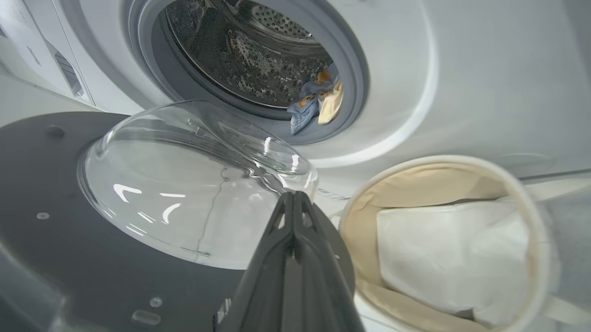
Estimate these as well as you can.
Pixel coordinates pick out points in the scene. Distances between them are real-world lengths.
Q1. How long would a straight line from the spot at pixel [496, 63] to the spot at pixel [329, 44] be?
A1. 15.2cm

Q2. How long would a straight line from the spot at pixel [405, 122] to the spot at pixel [227, 101] be?
A2. 33.2cm

Q3. How long would a straight line from the spot at pixel [148, 50] to the spot at pixel [311, 147] be?
A3. 31.6cm

Q4. What's the distance to the spot at pixel [405, 122] from the camera position?
A4. 32.8cm

